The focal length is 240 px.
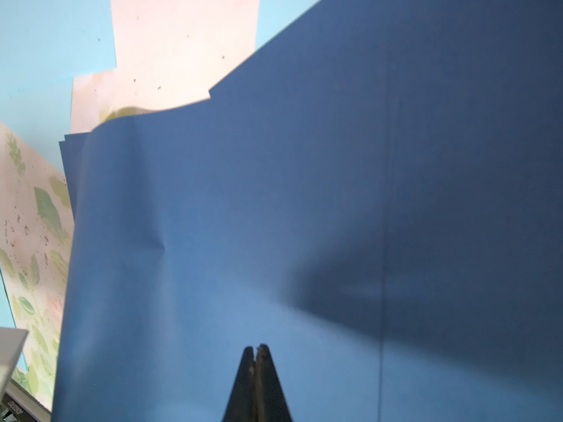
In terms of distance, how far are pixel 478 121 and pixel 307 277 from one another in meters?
0.08

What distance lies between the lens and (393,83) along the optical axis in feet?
0.29

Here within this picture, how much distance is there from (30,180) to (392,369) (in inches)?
11.92

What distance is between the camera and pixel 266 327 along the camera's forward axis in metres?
0.12

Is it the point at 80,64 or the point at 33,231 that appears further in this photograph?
the point at 33,231

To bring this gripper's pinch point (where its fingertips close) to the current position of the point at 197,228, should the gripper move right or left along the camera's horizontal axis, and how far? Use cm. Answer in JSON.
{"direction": "left", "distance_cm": 3.7}

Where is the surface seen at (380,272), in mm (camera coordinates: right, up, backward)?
(39, -23, -100)

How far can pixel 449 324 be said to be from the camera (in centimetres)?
9.4

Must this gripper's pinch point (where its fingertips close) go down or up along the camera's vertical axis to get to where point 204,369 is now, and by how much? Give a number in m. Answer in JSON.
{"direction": "down", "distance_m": 0.037}

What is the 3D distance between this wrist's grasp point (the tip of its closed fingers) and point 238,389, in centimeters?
2.5

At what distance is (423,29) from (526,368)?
111mm

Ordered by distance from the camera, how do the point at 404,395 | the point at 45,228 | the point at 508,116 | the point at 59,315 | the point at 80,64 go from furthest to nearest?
1. the point at 59,315
2. the point at 45,228
3. the point at 80,64
4. the point at 404,395
5. the point at 508,116

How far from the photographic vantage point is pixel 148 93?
0.12 meters

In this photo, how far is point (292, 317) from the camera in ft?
0.38

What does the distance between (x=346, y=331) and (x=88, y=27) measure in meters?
0.21

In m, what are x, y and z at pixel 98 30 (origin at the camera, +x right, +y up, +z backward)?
(-0.108, 0.099, -0.131)

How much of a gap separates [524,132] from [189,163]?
0.13 metres

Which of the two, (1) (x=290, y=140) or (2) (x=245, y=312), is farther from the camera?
(2) (x=245, y=312)

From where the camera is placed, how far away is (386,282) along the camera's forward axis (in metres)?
0.10

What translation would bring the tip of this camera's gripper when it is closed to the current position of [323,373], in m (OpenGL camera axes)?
(0.030, -0.021, -0.024)

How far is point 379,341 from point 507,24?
10.7 centimetres

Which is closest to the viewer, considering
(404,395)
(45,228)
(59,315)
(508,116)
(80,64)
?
(508,116)

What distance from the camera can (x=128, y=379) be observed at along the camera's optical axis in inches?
6.09

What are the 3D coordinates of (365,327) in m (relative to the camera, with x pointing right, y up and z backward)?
(0.036, -0.048, -0.106)

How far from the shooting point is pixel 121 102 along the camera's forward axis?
0.13m

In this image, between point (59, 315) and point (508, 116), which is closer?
point (508, 116)

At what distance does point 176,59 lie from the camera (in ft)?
0.38
